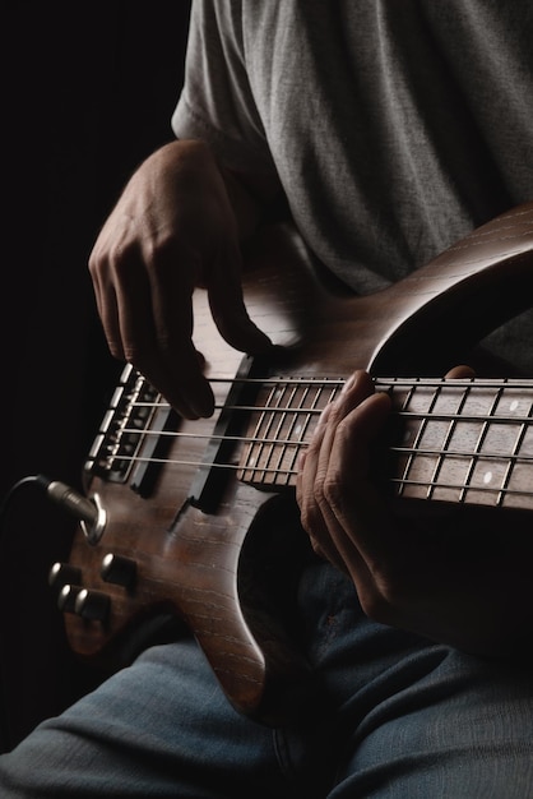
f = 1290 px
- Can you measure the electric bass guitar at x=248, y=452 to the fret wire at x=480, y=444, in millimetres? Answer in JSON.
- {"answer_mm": 202}
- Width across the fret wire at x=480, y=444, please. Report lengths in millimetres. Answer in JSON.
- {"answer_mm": 3}
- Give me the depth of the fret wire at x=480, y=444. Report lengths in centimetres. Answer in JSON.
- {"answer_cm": 67.4}
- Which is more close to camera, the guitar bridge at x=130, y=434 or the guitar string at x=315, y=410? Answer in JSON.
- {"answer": "guitar string"}
